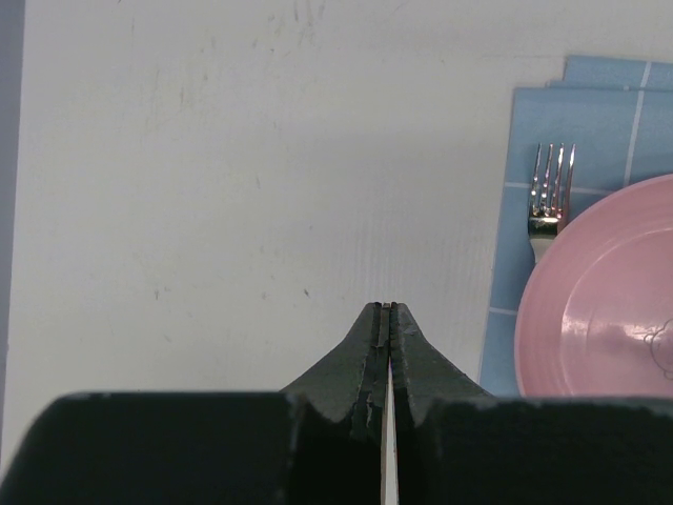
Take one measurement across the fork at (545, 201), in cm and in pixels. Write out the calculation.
Actual size ~ 2.4 cm
Opposite edges: (529, 200), (568, 204)
Size in pixels = sqrt((568 - 529)**2 + (204 - 200)**2) = 39 px
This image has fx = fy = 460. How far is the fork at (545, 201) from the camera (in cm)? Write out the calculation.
Depth = focal length * actual size / size in pixels = 460 * 2.4 / 39 = 28.3 cm
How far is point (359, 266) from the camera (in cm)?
32.5
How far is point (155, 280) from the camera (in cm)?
36.9
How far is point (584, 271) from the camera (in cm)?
27.2
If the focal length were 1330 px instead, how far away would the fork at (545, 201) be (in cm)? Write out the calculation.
Depth = focal length * actual size / size in pixels = 1330 * 2.4 / 39 = 81.8 cm
